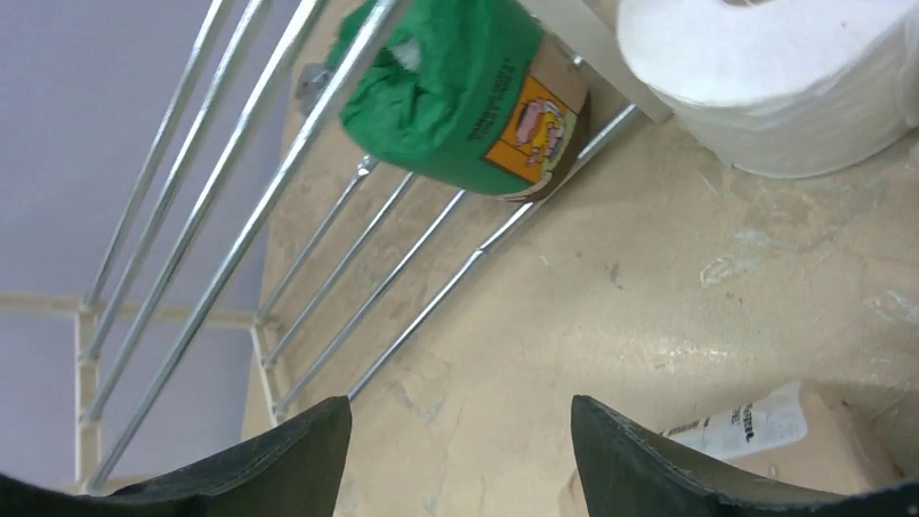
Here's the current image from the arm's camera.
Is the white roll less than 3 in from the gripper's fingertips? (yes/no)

No

